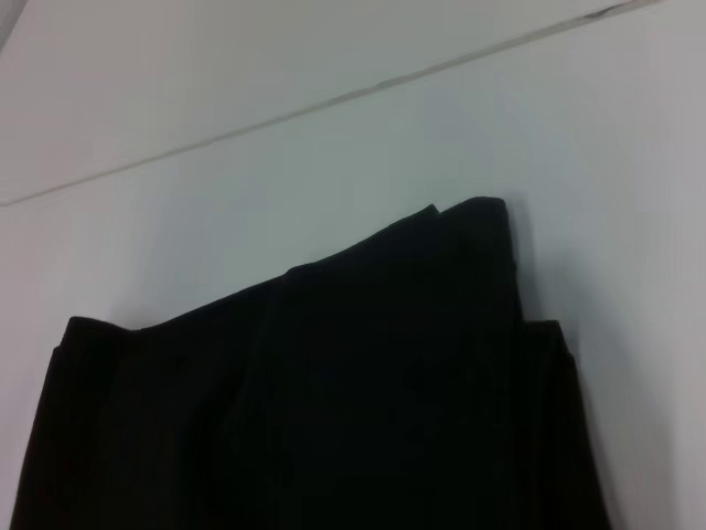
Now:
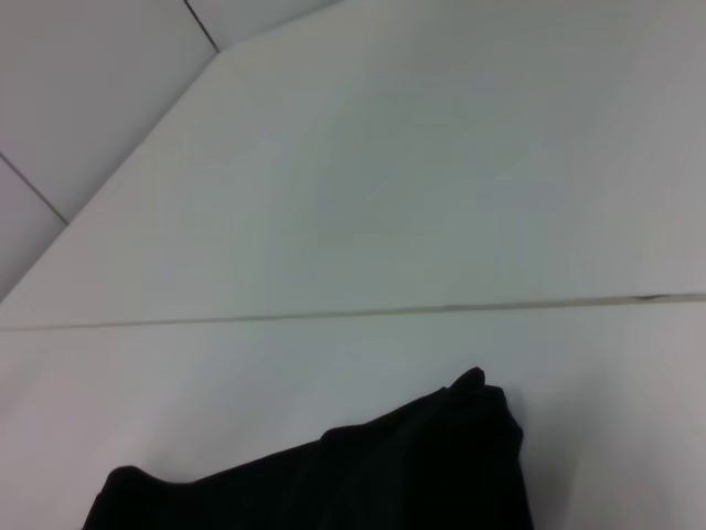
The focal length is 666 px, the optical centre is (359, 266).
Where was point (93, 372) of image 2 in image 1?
[28, 246]
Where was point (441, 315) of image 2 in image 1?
[375, 95]
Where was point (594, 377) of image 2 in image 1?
[547, 116]
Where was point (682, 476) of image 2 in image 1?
[653, 195]
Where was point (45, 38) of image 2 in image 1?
out of view
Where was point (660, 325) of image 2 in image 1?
[615, 40]
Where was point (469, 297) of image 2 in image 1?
[402, 68]
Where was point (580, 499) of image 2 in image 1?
[545, 246]
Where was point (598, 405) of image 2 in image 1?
[554, 145]
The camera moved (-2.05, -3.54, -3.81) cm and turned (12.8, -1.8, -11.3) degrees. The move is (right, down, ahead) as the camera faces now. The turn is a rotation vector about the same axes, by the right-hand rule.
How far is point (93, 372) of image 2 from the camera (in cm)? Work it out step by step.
Same point in image 1: (28, 246)
Lens distortion: small
Without the rotation = (28, 246) rotated by (-12.8, 1.8, 11.3) degrees = (47, 332)
Parallax in x = 47 − 93 = -46 px
Pixels from centre = 47 − 359 = -312 px
Depth = (focal length × move right − pixels from centre × move ahead) / parallax = (666 × (-2.05) − (-312) × (-3.81)) / (-46) = (-1365.3 − 1188.72) / (-46) = -2554.02 / (-46) = 55.5 cm
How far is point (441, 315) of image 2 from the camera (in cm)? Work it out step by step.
Same point in image 1: (375, 95)
Lens distortion: small
Without the rotation = (375, 95) rotated by (-12.8, 1.8, 11.3) degrees = (413, 255)
Parallax in y = 255 − 315 = -60 px
Pixels from centre = 255 − 266 = -11 px
Depth = (focal length × move down − pixels from centre × move ahead) / parallax = (666 × (-3.54) − (-11) × (-3.81)) / (-60) = (-2357.64 − 41.91) / (-60) = -2399.55 / (-60) = 40.0 cm
